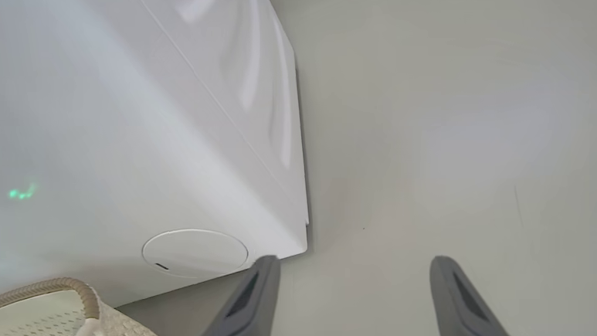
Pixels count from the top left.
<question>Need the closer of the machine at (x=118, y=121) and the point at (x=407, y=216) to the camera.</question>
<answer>The machine at (x=118, y=121)</answer>
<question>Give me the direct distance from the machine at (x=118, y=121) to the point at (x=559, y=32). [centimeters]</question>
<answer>53.7 cm</answer>
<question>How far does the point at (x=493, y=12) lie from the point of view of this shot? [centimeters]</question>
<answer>55.8 cm</answer>
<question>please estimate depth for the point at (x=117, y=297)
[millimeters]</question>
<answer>486 mm</answer>
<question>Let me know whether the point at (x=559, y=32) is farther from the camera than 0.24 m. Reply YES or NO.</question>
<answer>YES</answer>
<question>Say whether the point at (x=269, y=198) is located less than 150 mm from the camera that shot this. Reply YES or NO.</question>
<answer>NO</answer>
